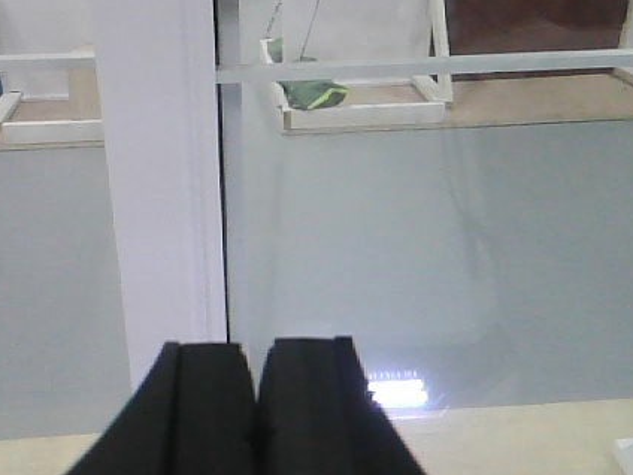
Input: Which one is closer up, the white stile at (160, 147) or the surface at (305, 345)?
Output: The surface at (305, 345) is the nearer one.
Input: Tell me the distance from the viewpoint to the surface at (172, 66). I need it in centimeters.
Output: About 46.8 cm from the camera.
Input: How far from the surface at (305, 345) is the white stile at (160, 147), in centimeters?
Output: Somewhere around 39.8 cm.
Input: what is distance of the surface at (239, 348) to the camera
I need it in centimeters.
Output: 11.1 cm.
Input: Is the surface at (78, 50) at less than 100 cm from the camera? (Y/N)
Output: Y
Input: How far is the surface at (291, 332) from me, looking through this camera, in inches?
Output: Somewhere near 25.3 in.
